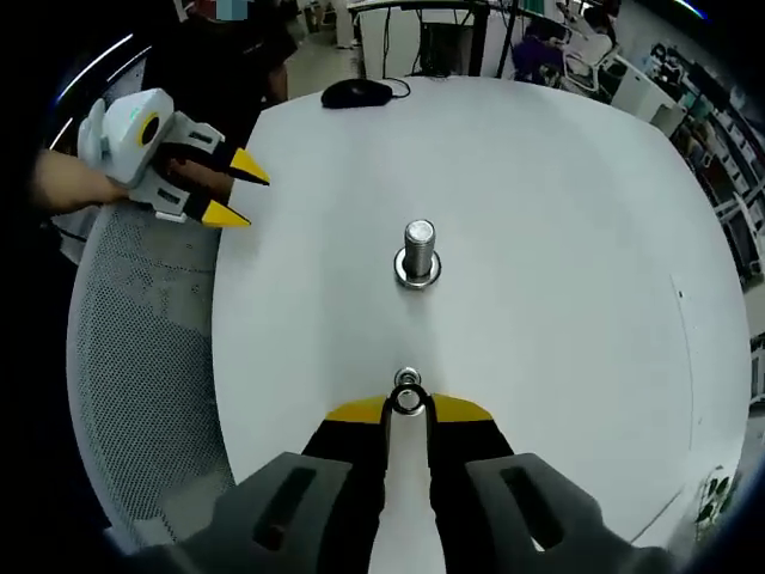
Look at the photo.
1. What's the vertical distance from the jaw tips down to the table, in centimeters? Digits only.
6.2
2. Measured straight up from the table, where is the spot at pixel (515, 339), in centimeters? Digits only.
0.0
